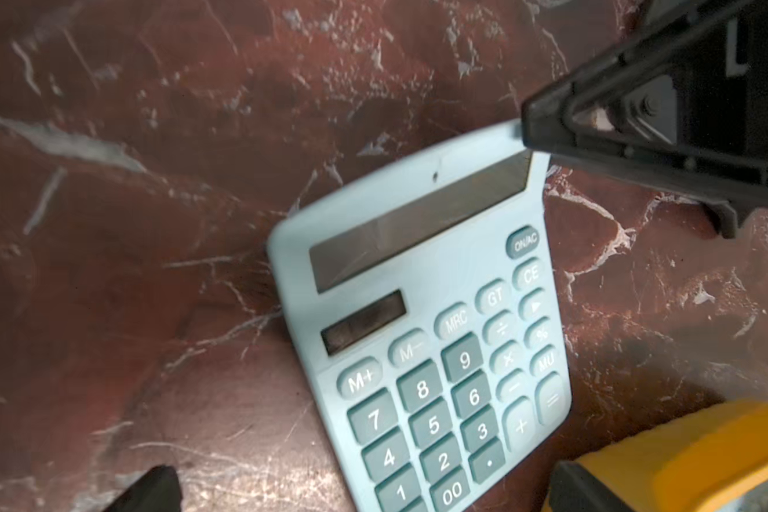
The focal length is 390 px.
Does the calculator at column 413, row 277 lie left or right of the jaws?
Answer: right
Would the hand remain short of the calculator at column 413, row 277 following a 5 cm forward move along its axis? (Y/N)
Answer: Y.
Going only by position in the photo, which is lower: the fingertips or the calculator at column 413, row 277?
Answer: The fingertips.
